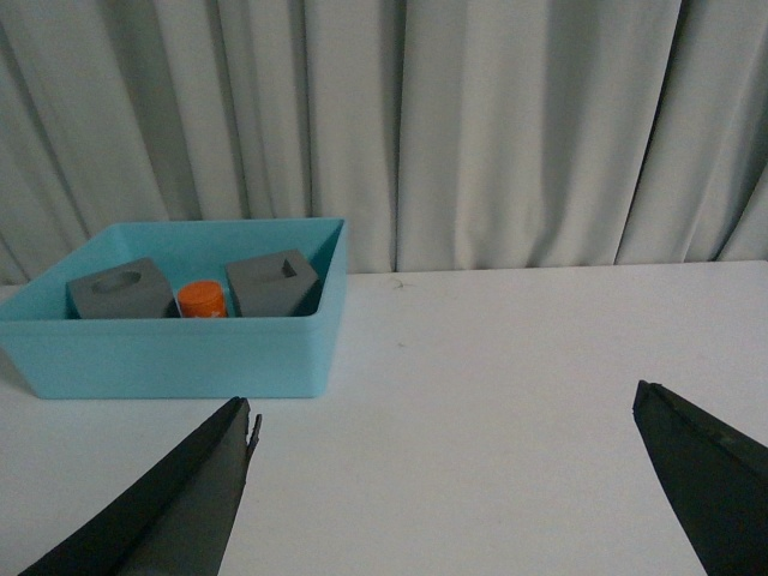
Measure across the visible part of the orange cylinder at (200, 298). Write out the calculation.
Actual size: about 4.6 cm
Edges: (178, 298), (223, 298)
Size in the image = 223 - 178 = 45 px
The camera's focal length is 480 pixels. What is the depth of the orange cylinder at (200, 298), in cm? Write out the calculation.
Depth = focal length * actual size / size in the image = 480 * 4.6 / 45 = 49.1 cm
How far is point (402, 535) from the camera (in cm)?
35.6
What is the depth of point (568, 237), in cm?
68.3
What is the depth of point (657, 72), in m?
0.541
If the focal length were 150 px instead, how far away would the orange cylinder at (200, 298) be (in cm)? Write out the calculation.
Depth = focal length * actual size / size in the image = 150 * 4.6 / 45 = 15.3 cm
